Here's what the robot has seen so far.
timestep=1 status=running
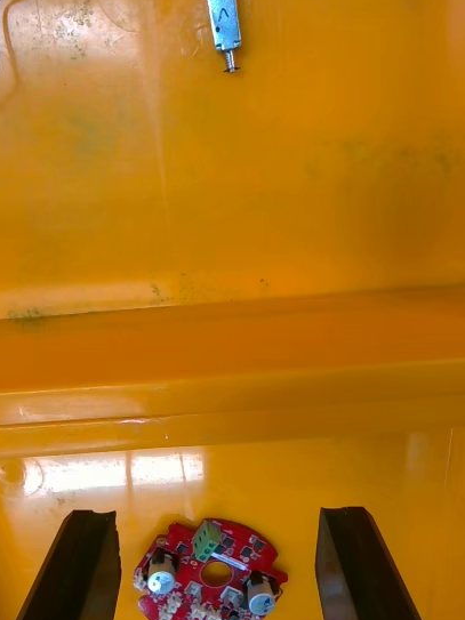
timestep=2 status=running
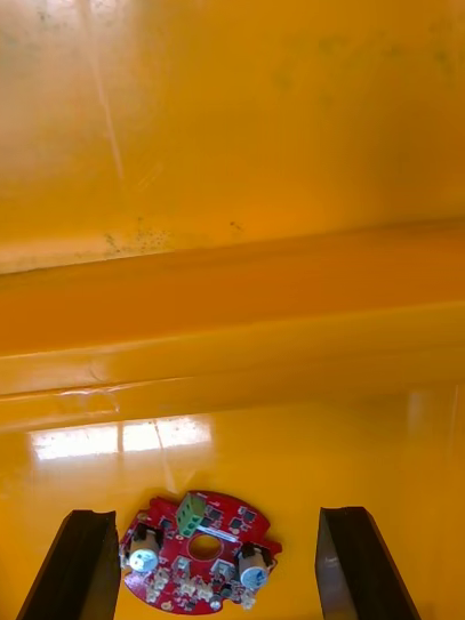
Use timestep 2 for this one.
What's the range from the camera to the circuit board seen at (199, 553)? 26.2 cm
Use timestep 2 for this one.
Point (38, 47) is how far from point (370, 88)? 11.9 cm
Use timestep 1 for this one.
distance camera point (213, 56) 18.2 cm
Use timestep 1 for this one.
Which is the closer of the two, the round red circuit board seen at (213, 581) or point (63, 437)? point (63, 437)
